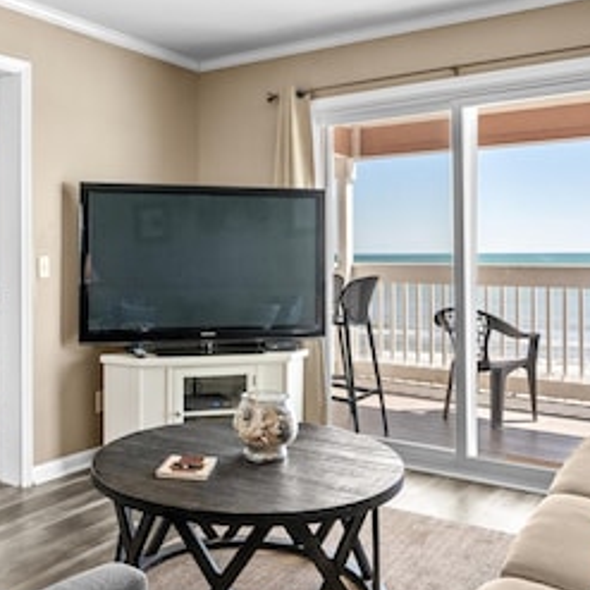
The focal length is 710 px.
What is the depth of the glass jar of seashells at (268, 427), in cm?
237.5
